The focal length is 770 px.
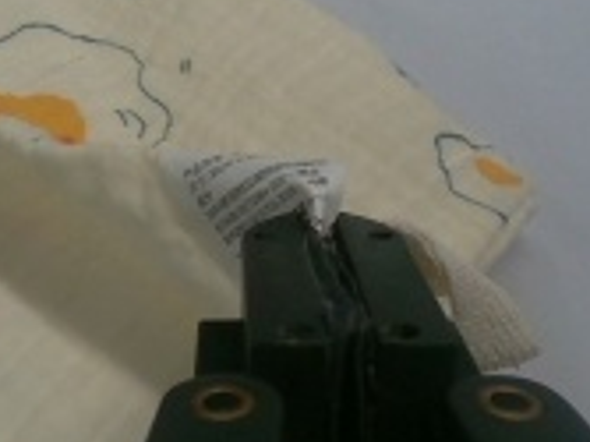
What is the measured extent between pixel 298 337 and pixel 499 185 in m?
0.118

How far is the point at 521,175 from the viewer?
0.190 meters

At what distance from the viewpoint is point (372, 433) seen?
78 millimetres

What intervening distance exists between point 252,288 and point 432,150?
0.105m

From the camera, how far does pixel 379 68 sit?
0.641ft

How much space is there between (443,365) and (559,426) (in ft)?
0.042

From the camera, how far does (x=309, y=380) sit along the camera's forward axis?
7.8 centimetres

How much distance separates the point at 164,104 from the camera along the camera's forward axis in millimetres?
194

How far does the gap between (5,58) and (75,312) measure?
8.0 centimetres

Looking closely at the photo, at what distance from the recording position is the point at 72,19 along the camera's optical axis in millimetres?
215

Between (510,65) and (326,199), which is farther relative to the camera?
(510,65)

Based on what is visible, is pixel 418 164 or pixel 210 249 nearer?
pixel 210 249

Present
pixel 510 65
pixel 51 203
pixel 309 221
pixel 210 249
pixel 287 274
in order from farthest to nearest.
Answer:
pixel 510 65 > pixel 51 203 > pixel 210 249 > pixel 309 221 > pixel 287 274

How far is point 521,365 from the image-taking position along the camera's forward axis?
0.164m

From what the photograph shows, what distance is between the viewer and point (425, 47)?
21.7 cm

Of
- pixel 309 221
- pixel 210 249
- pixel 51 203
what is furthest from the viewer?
pixel 51 203

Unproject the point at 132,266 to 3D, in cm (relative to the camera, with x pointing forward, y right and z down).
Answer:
(16.7, -3.6, 1.0)

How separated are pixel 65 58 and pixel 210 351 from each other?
0.471ft

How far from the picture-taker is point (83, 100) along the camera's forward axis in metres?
0.196

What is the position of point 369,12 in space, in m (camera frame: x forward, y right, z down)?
(0.226, 0.021, -0.061)

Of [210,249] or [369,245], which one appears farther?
[210,249]

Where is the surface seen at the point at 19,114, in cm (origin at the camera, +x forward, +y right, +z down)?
(18.8, -6.9, -2.6)

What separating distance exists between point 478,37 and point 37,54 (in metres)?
0.123
